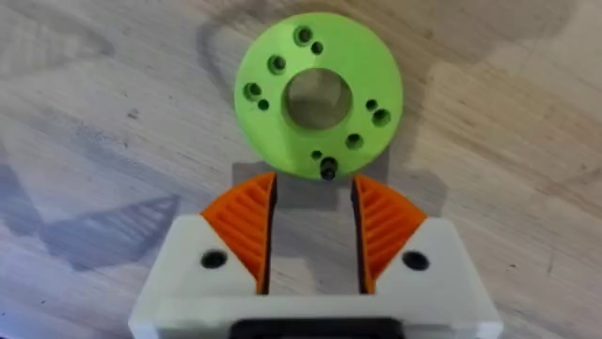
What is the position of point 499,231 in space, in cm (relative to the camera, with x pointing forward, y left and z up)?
(22.6, -12.7, -4.4)

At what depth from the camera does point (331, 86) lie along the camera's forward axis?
0.638 feet

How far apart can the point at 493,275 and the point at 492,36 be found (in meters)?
0.16

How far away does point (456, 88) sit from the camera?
193 millimetres

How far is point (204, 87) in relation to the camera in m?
0.20

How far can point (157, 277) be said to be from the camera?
0.11 m

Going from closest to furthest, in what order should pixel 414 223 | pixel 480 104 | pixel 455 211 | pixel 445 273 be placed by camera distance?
pixel 445 273
pixel 414 223
pixel 480 104
pixel 455 211

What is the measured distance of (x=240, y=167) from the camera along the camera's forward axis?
217mm

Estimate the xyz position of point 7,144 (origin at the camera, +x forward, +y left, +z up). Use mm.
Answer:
(220, 191, 13)

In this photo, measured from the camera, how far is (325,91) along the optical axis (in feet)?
0.64

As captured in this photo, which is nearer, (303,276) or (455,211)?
(455,211)

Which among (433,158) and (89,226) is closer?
(433,158)

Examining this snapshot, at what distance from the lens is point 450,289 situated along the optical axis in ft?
0.34

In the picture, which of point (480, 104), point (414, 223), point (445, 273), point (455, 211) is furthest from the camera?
point (455, 211)

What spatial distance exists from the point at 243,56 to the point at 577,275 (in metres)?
0.26

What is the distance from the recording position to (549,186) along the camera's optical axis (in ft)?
0.69

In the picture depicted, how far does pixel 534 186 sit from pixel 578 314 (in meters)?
0.12

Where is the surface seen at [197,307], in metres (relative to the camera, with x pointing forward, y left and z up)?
(0.099, 0.031, -0.041)

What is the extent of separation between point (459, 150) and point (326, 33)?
0.347 ft

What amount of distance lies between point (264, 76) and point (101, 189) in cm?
14.1

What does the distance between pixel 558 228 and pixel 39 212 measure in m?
0.35

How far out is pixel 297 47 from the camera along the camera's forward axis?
0.560 ft

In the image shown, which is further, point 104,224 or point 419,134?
point 104,224
